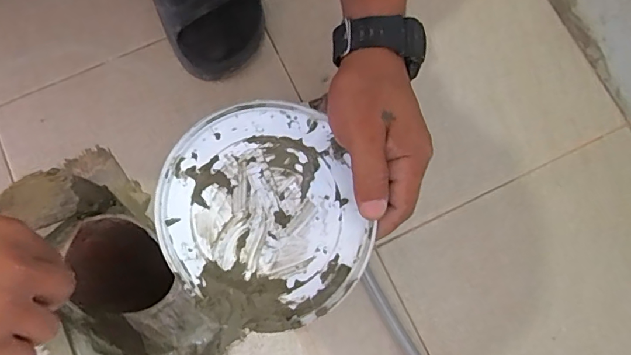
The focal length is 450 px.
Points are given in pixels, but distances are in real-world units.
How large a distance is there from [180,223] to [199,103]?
16.9cm

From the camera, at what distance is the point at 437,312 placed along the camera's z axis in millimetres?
429

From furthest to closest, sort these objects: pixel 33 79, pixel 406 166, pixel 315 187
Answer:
pixel 33 79, pixel 315 187, pixel 406 166

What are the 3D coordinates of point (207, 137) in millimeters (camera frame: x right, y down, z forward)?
(-83, -31, 345)

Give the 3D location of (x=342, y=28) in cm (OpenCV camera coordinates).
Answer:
(1.9, -10.8, 32.5)

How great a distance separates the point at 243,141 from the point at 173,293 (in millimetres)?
243

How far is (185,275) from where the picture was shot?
35.4 cm

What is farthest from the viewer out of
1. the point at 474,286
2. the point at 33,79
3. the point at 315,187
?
the point at 33,79

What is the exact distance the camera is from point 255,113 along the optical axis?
0.341 m

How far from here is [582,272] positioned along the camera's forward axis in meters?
0.440

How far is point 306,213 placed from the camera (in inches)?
13.24

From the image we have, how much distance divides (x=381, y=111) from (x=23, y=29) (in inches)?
17.24

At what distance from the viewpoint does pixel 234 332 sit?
0.424m

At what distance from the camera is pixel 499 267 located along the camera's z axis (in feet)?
1.457

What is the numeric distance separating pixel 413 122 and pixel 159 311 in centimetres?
35.8

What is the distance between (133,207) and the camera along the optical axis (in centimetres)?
44.5

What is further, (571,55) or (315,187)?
(571,55)

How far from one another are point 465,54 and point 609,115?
0.163 meters

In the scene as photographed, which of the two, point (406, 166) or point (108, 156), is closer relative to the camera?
point (406, 166)

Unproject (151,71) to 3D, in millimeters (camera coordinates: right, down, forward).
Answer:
(-176, -114, 482)

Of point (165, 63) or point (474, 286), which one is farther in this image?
point (165, 63)

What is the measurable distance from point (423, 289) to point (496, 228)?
100 millimetres

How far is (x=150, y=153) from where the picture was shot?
45.7cm
